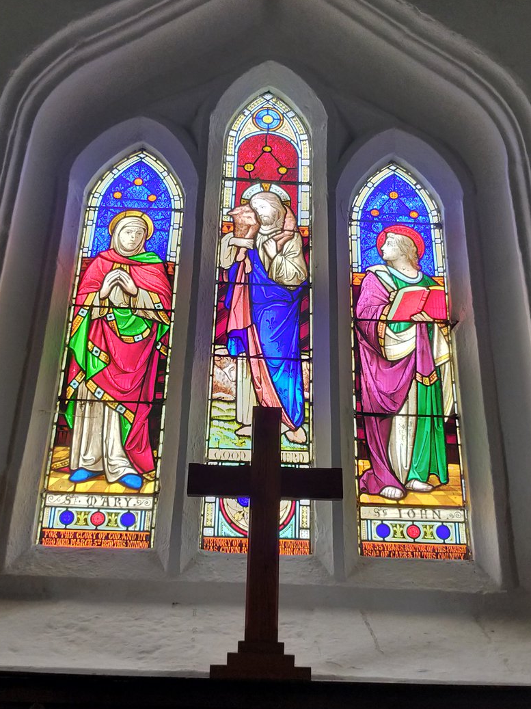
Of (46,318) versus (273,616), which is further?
(46,318)

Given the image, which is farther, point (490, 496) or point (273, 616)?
point (490, 496)

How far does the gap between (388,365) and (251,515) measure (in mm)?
1699

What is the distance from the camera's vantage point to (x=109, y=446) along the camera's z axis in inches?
168

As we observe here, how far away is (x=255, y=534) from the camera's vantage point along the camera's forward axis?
306 centimetres

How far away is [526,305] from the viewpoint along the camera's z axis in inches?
164

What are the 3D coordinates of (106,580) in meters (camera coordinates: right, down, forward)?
(-0.69, 0.98, 3.79)

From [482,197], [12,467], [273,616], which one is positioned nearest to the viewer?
[273,616]

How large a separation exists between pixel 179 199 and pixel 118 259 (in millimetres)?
558

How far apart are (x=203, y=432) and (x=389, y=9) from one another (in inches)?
106

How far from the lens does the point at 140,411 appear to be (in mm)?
4369

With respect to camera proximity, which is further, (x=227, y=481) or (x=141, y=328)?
(x=141, y=328)

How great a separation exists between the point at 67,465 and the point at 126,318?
2.92ft

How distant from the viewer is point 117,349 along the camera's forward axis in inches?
180

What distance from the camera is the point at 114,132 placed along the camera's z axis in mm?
5198

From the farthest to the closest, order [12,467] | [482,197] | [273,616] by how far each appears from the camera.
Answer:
[482,197] → [12,467] → [273,616]

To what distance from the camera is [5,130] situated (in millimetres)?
4401

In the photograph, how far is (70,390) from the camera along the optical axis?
4.43 meters

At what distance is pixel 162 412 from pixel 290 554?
96cm

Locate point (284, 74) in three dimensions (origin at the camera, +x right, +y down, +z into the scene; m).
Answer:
(0.12, -1.74, 5.49)

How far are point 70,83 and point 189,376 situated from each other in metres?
1.79

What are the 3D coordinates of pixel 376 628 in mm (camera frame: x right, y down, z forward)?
(463, 1138, 3608)

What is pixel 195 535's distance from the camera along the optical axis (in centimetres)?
400
